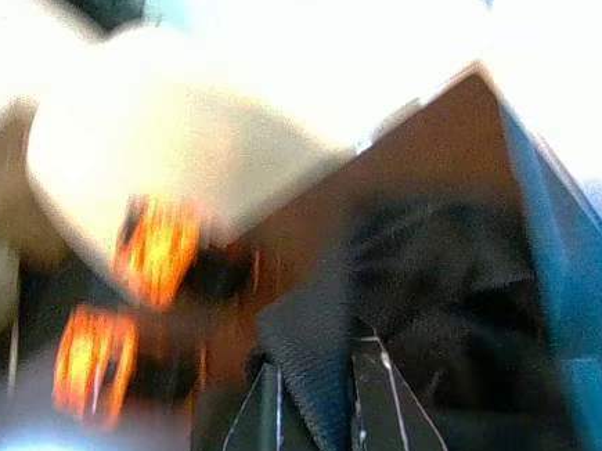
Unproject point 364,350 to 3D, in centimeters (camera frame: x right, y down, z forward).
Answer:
(1.0, 2.0, 8.8)

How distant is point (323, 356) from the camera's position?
85 mm

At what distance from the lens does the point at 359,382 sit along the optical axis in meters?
0.081

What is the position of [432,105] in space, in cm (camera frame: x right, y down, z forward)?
(10.1, -9.2, 44.7)

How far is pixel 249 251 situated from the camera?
0.481 m

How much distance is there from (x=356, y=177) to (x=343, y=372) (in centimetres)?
38.4

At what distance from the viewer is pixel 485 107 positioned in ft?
1.380

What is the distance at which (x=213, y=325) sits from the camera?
481mm

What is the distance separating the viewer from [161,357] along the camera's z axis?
1.418ft

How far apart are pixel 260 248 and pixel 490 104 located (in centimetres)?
21.1

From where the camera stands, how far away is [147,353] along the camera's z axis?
42.1cm

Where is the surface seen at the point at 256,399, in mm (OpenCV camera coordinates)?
(-6, 25, 80)

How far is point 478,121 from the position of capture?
41.8 cm

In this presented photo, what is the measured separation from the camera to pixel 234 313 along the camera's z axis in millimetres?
465
